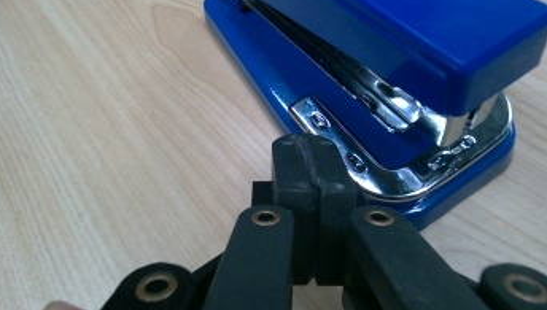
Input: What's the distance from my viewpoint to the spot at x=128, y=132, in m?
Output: 0.140 meters
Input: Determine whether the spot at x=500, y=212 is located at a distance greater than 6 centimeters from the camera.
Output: yes
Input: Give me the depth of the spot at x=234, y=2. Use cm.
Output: 15.0 centimeters
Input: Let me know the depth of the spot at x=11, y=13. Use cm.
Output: 20.6 centimeters
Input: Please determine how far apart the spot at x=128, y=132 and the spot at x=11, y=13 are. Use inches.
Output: 5.6 inches
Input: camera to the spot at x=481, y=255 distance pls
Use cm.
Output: 9.4 centimeters
